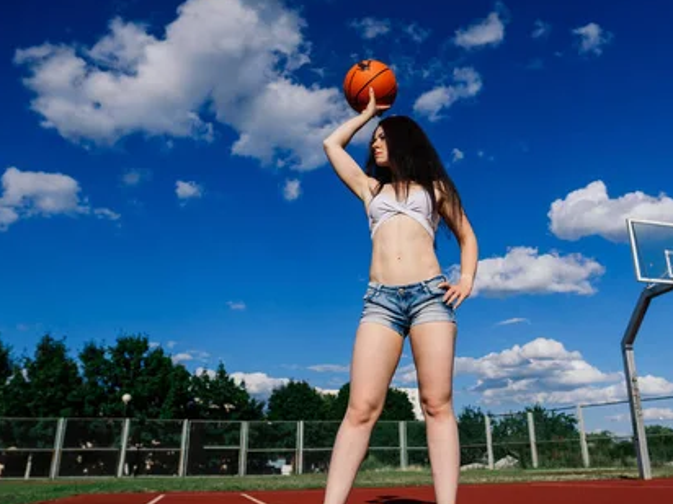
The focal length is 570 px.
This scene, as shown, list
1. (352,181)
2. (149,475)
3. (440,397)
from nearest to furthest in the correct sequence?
1. (440,397)
2. (352,181)
3. (149,475)

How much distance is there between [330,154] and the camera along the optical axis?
311 cm

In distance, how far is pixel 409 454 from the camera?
854 inches

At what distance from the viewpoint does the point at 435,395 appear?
2.53 metres

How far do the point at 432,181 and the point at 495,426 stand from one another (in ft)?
61.9

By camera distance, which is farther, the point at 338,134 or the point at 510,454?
the point at 510,454

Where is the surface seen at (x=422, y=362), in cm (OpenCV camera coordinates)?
(40, 51, 256)

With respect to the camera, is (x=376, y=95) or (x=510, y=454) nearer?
(x=376, y=95)

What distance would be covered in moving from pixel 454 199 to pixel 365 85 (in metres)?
1.07

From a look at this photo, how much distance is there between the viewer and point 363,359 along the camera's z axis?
2.59m

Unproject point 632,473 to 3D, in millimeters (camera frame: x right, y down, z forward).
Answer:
(5594, 4185, 10177)

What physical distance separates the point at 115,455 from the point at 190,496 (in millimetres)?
15972

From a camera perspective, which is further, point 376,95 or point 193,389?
point 193,389

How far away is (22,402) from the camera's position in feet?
102

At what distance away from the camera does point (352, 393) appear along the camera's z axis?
2594mm

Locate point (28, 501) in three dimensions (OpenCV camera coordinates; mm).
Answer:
(-3420, 2798, 6687)

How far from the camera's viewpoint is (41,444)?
21.3m

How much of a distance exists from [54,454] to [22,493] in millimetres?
14191

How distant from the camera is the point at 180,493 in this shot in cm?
859

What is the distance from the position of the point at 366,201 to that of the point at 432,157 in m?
0.43

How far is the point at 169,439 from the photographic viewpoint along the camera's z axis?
22332 millimetres

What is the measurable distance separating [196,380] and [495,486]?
31.7m

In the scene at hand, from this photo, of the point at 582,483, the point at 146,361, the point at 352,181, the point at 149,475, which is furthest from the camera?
the point at 146,361
